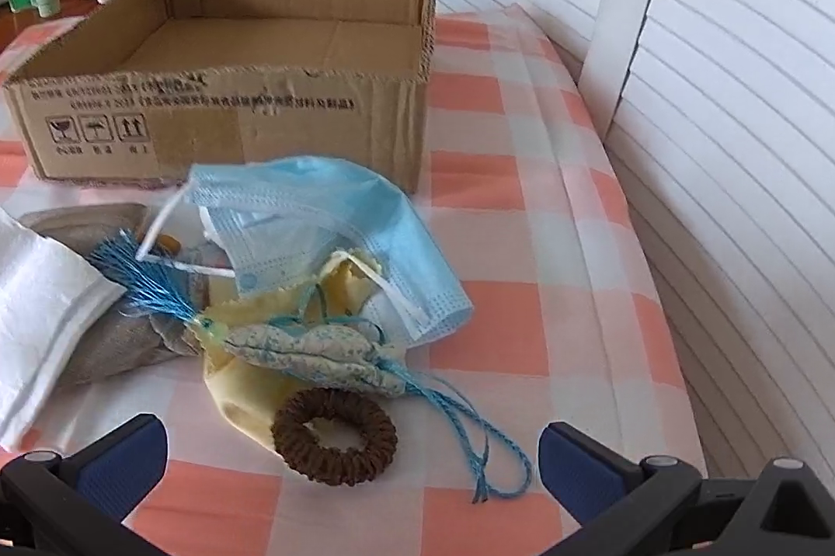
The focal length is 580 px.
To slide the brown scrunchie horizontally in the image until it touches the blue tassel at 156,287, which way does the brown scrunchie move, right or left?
Left
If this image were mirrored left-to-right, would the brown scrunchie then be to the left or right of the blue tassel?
Left
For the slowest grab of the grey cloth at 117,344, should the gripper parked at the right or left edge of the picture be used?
Right
